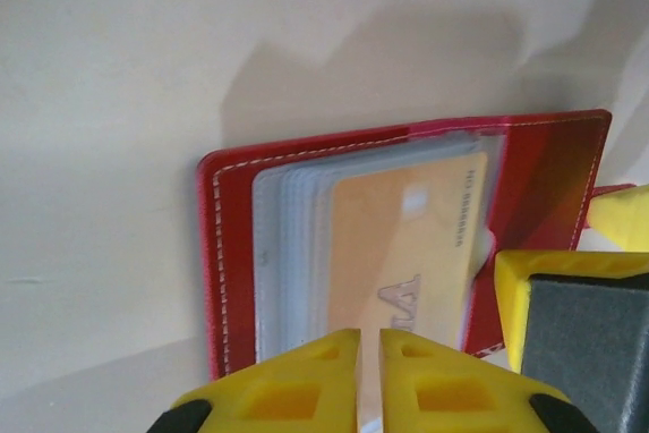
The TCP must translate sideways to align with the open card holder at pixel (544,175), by 7 cm right.
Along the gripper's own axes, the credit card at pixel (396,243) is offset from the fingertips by 1 cm right, 1 cm up and 3 cm forward.
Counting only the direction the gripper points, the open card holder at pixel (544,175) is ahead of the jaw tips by 8 cm.
